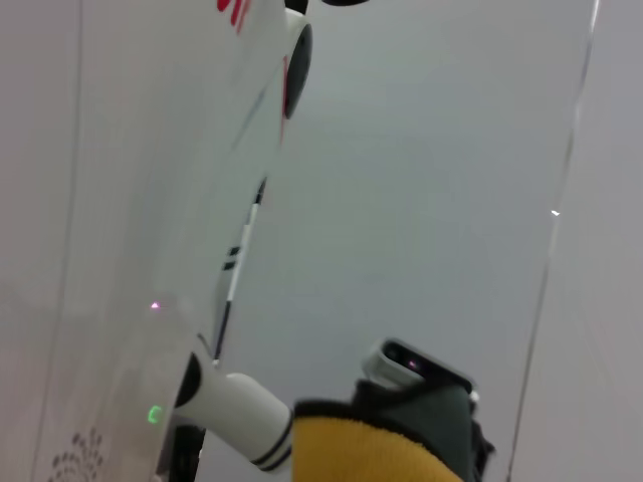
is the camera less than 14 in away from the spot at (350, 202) No
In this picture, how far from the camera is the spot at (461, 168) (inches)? 32.1
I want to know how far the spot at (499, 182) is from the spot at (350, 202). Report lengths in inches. 7.8
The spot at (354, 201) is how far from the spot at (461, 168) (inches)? 5.9
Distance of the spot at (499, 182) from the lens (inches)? 31.6
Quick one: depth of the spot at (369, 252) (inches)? 32.4
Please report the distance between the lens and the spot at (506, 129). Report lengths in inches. 32.0
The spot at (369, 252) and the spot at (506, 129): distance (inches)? 9.7
